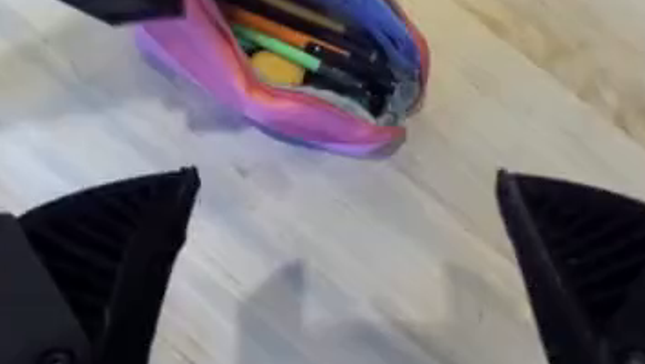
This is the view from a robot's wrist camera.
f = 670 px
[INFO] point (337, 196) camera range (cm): 50.0
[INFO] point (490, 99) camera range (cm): 51.3
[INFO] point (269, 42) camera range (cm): 47.3
